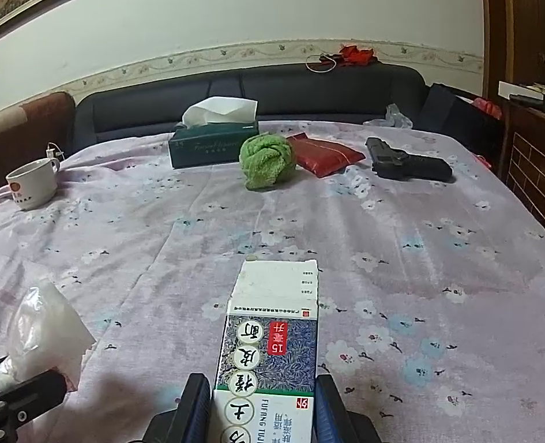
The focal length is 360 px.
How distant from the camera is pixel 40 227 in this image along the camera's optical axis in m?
0.397

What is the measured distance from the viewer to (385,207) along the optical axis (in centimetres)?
37.5

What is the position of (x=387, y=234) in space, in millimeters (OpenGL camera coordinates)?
(110, -10, -329)

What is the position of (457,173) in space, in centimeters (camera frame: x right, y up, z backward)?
(27.1, 8.1, -47.4)

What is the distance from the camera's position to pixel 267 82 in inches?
59.36

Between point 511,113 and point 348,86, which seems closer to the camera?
point 511,113

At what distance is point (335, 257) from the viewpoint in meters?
0.299

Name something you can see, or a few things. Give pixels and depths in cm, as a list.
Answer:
- bag (45,338): 13.8 cm

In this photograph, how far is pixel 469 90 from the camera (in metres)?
1.516

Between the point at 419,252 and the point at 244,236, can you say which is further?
the point at 244,236

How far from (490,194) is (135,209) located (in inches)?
18.24

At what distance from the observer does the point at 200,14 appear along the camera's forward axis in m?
1.586

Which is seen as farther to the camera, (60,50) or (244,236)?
(60,50)

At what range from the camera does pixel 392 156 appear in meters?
0.490

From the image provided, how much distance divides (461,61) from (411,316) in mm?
1742

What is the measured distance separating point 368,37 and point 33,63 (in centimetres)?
198.8

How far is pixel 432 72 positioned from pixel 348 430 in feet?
6.009

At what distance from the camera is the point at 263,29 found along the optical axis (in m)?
1.588
